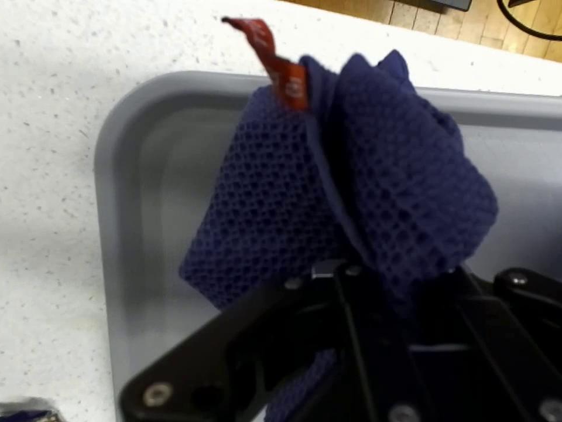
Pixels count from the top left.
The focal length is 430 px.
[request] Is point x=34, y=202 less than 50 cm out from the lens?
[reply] yes
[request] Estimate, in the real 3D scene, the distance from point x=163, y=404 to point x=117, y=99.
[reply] around 20 cm
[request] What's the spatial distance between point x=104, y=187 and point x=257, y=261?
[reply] around 13 cm
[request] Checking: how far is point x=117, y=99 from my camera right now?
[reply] around 24 cm
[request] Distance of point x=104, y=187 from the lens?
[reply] around 24 cm
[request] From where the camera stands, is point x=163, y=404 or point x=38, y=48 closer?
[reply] point x=163, y=404
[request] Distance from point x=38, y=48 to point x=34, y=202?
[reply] around 9 cm
